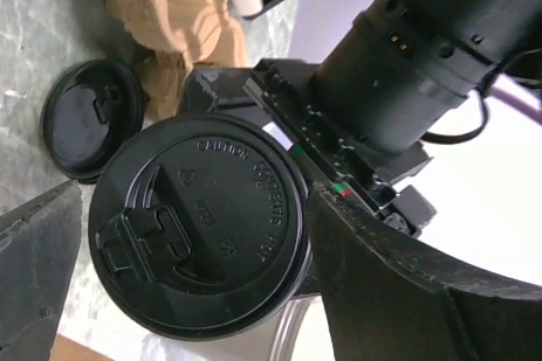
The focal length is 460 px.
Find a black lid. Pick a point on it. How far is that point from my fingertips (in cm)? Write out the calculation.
Where the fingertips would meet: at (193, 192), depth ≈ 14.9 cm
Black lid: at (199, 248), depth ≈ 17.6 cm
Forward = object depth - fingertip depth = 17.6 - 14.9 = 2.7 cm
Right of the fingertips ≈ 0.1 cm
Down from the fingertips ≈ 2.5 cm
Total distance = sqrt(forward^2 + right^2 + down^2) = sqrt(2.7^2 + 0.1^2 + 2.5^2) = 3.7 cm
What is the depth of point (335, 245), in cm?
11.6
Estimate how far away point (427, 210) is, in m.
0.245
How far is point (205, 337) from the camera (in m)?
0.168
